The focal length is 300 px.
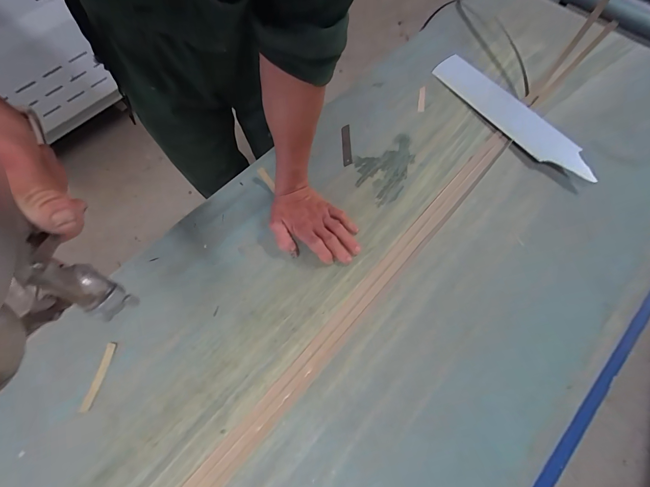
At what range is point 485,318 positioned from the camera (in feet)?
1.665

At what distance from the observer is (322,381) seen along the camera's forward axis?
45.8cm

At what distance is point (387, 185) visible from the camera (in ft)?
1.903

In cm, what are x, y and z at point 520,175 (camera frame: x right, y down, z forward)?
(38.9, -13.5, 59.9)

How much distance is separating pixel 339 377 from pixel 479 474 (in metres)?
0.225

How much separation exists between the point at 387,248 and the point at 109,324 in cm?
47.0

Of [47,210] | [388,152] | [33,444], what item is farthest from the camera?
[388,152]

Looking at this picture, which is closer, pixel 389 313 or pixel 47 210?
pixel 47 210

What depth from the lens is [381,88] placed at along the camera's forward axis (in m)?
0.671

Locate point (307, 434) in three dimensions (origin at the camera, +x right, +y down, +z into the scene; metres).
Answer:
(-0.025, 0.272, 0.429)

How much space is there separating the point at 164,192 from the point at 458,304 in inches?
50.12

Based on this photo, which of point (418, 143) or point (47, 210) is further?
point (418, 143)

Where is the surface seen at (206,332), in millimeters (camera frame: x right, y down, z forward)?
(-191, 143, 484)

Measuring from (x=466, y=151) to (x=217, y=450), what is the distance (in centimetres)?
67.4

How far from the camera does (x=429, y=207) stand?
0.561 metres

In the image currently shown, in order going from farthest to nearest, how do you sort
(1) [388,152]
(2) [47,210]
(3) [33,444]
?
(1) [388,152]
(3) [33,444]
(2) [47,210]

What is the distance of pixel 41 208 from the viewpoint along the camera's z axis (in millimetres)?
212

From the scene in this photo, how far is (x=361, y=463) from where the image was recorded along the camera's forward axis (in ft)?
1.371

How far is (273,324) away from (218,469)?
0.675ft

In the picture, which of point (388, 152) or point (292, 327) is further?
point (388, 152)

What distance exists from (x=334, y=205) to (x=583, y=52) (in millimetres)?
599

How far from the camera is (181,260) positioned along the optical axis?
53.3 centimetres

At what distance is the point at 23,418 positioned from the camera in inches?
17.09
